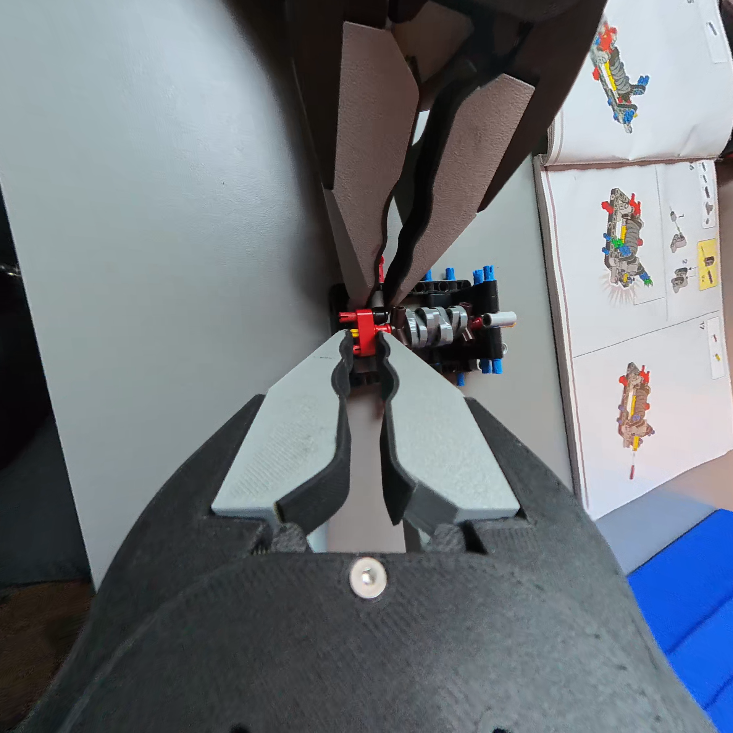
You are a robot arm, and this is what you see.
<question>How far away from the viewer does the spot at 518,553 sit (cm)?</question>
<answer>5.7 cm from the camera.</answer>
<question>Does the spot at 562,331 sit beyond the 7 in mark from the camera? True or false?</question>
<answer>true</answer>
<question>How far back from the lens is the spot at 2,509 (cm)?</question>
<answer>That's 21.0 cm.</answer>
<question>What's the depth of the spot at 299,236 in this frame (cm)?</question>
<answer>16.2 cm, roughly.</answer>
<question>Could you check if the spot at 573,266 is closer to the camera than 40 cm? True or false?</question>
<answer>true</answer>
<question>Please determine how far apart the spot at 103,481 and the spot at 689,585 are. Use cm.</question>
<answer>Estimated: 40.6 cm.</answer>
